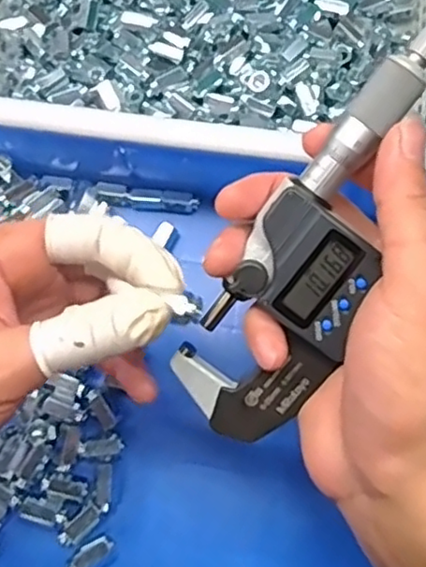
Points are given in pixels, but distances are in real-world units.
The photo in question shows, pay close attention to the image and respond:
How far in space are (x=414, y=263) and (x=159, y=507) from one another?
213 mm

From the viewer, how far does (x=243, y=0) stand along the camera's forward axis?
373mm

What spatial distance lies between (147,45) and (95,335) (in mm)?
227

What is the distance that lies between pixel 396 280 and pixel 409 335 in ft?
0.06

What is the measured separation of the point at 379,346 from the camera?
0.625ft

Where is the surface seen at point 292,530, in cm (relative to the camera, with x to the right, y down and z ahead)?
(4.1, 11.9, 33.5)

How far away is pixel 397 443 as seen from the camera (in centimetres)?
19.1

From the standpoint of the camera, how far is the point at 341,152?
21.5cm

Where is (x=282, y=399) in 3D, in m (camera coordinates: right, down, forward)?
(0.027, 0.042, 0.246)

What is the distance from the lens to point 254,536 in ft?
1.11

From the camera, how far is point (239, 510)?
1.119ft

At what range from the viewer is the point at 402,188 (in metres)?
0.19

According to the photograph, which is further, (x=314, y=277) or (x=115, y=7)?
(x=115, y=7)

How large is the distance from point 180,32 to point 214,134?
0.390ft

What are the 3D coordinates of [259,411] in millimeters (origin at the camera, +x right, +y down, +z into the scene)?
(19, 46, 248)

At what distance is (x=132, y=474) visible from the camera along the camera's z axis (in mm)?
350

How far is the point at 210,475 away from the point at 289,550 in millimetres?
52

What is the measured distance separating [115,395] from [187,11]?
23.0 cm

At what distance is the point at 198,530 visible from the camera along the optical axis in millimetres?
342
